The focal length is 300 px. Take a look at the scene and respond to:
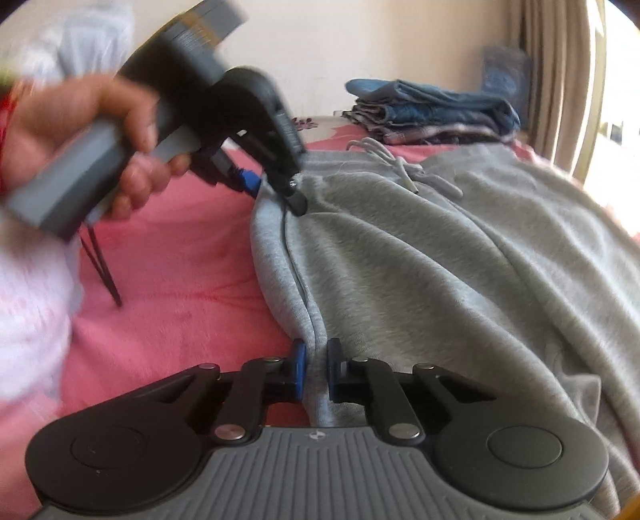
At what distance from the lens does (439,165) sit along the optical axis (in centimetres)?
28.0

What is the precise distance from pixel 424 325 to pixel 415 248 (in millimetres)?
54

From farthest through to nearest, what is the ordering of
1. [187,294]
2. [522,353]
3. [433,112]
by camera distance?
[433,112], [187,294], [522,353]

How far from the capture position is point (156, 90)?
0.436ft

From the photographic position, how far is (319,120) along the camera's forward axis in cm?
46.1

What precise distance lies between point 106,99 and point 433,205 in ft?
0.75

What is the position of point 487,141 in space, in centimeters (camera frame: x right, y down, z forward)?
(25.9, -20.7, 37.1)

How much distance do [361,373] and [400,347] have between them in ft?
0.19

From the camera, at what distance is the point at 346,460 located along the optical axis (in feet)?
0.16

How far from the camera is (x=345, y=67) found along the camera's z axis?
3.332 feet

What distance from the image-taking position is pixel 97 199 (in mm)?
121

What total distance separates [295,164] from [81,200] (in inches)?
5.27

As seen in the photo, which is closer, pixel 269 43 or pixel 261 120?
pixel 261 120

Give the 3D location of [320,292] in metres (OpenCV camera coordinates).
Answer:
(0.001, 0.009, 0.173)

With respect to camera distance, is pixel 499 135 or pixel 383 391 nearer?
pixel 383 391

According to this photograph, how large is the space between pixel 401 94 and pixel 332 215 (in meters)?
0.25

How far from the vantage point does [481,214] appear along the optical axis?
224mm

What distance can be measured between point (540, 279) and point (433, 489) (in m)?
0.17

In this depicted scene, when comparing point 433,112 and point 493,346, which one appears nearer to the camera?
point 493,346

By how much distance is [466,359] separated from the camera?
131 millimetres

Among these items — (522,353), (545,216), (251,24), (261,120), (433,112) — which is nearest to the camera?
(522,353)

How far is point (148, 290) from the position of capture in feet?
0.61

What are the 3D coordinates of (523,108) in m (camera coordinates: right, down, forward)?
(0.924, -0.757, 0.959)
